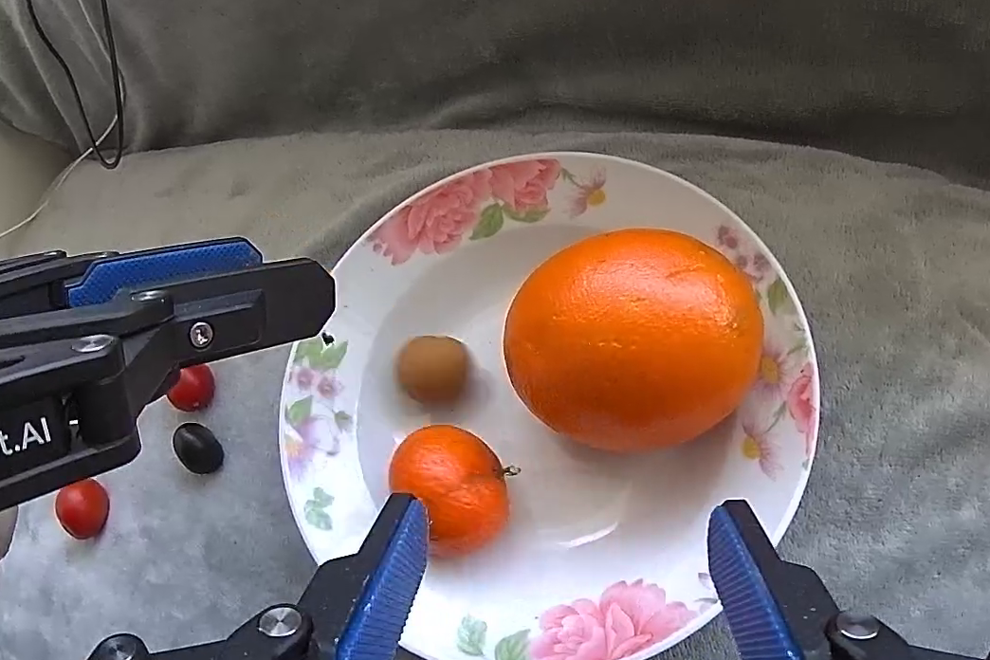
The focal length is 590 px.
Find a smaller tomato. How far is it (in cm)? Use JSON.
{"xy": [82, 507], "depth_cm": 21.4}
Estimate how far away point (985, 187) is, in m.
0.207
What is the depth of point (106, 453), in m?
0.063
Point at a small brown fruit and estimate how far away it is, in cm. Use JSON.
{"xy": [430, 362], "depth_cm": 19.9}
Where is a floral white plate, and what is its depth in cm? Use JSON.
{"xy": [594, 576], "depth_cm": 17.1}
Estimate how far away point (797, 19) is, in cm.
18.7
